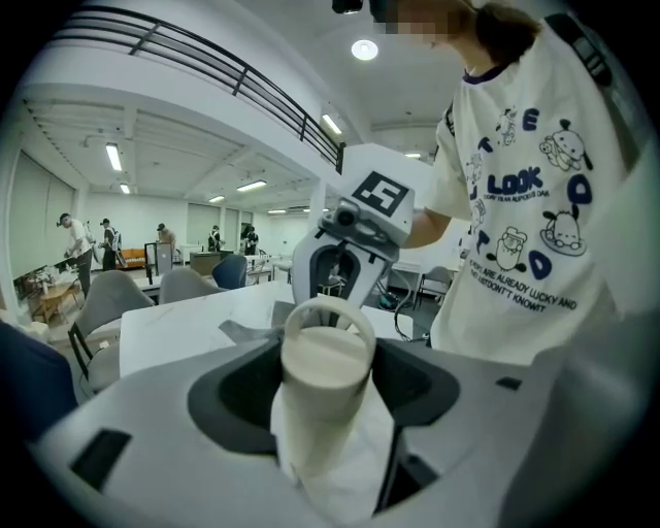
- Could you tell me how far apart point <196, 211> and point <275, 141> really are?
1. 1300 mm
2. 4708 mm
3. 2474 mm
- 2
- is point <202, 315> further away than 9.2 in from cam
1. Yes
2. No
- 1
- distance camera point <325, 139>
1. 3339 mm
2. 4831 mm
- 1
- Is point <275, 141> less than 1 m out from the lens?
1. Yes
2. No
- 2
